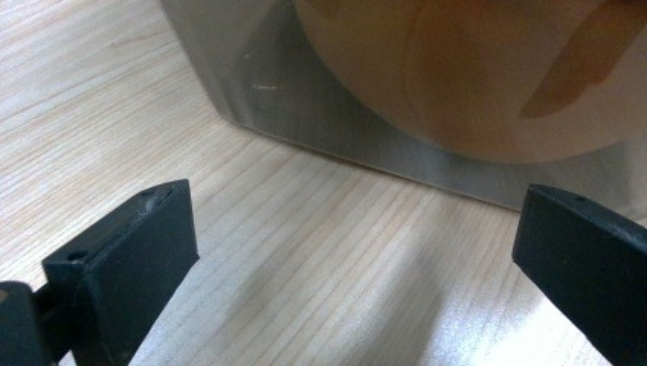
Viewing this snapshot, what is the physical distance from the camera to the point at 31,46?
171 millimetres

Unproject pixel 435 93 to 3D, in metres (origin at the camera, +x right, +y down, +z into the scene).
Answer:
(0.028, -0.022, 0.083)

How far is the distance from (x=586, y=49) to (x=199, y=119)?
14.2 cm

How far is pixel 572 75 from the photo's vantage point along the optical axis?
67mm

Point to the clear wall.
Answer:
(428, 92)

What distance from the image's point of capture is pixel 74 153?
5.61 inches

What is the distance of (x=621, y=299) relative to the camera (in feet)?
0.210

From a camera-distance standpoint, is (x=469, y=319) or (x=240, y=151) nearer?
(x=469, y=319)

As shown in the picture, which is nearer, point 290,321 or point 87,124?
point 290,321

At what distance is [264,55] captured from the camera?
10.0cm

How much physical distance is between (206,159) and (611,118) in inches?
5.30

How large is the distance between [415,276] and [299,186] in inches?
2.29

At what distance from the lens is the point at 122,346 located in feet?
0.206

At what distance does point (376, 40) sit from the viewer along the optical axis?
0.088 metres

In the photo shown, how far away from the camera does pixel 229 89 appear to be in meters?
0.131

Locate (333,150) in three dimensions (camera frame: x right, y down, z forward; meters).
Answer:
(0.004, -0.014, 0.141)

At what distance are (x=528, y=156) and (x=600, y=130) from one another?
17 mm

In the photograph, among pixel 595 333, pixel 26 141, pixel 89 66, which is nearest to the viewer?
pixel 595 333
